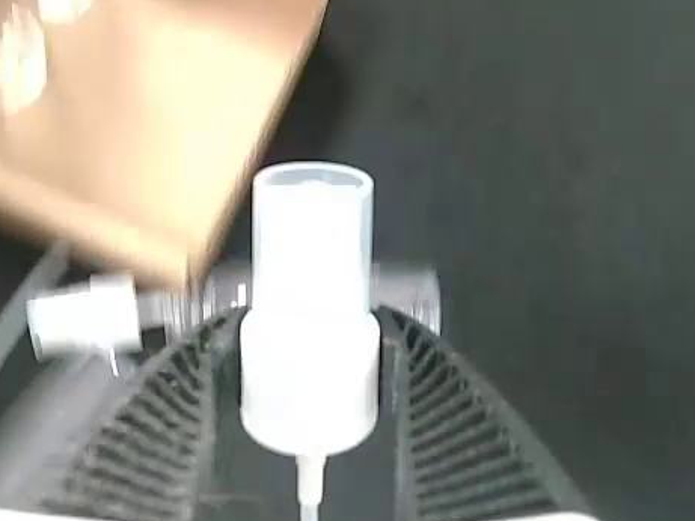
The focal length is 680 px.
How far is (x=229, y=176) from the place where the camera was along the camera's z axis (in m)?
0.317

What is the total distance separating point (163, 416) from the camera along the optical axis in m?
0.099

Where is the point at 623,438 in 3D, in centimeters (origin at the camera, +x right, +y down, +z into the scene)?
(12.6, 8.1, 31.9)

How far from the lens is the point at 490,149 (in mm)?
341

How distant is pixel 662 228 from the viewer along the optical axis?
346 millimetres

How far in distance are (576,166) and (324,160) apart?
0.129 meters

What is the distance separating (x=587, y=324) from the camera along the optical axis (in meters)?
0.329

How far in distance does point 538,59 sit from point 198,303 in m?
0.215

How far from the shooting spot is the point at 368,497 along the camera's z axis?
298 mm

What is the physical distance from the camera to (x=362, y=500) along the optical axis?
0.298 m

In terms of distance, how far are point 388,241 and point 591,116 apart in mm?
131

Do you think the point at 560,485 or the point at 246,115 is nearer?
the point at 560,485

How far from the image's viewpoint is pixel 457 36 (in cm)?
35.1

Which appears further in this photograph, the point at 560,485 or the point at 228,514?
the point at 228,514

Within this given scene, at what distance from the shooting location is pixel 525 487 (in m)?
0.086

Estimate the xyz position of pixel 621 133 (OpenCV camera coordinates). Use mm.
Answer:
(143, -66, 354)

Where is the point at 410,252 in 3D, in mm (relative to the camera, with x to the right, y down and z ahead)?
(30, -4, 323)

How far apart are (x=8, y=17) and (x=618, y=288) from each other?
31.8 cm

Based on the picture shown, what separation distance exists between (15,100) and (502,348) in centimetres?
25.0

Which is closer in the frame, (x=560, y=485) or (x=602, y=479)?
(x=560, y=485)
